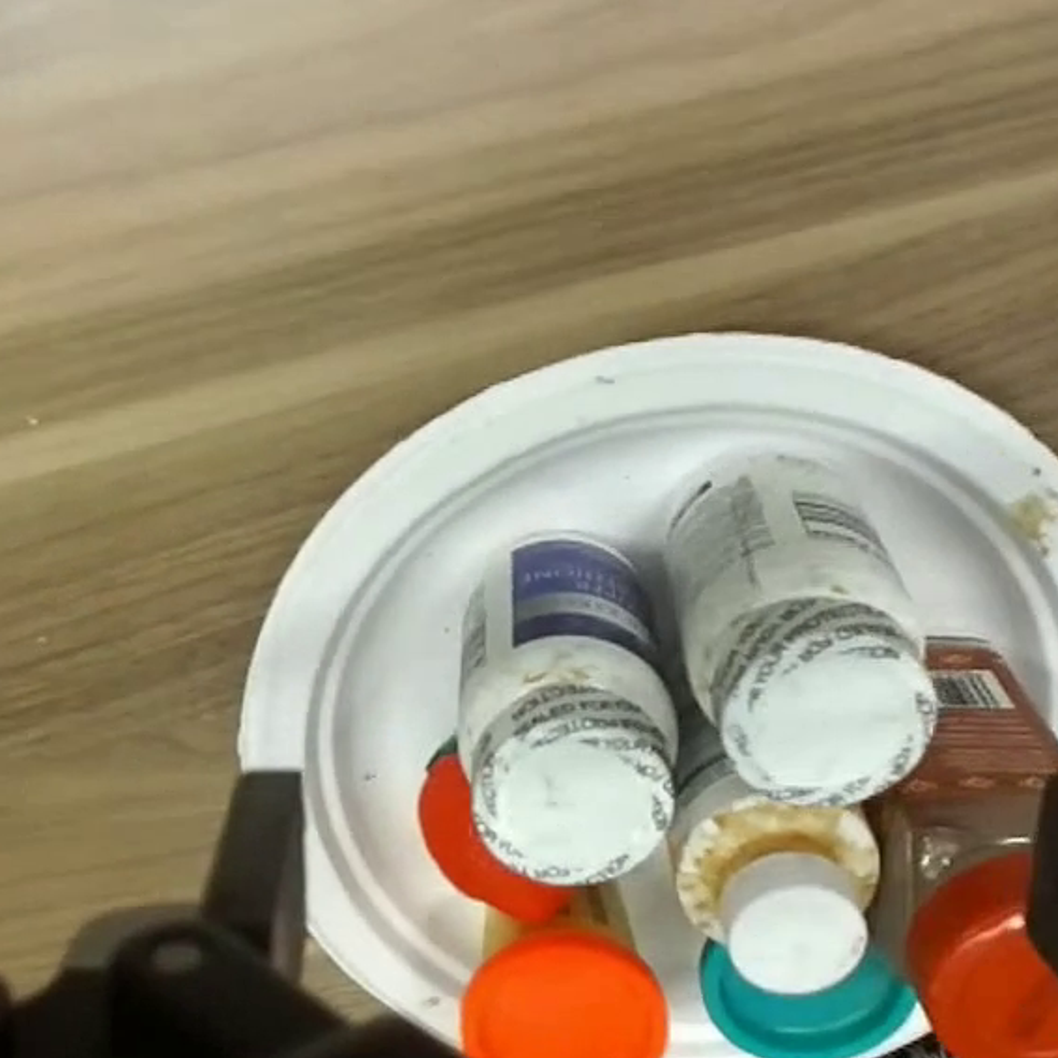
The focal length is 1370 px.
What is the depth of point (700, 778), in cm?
28.7
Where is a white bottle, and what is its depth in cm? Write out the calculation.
Location: (563, 694)
Edges: (460, 710), (671, 710)
Size in the image = 671 - 460 = 211 px
Physical size ≈ 4.2 cm
Depth = focal length · physical size / size in the image = 1370 · 4.2 / 211 = 27.3 cm
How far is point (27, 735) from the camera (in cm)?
36.9
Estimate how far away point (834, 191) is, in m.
0.293
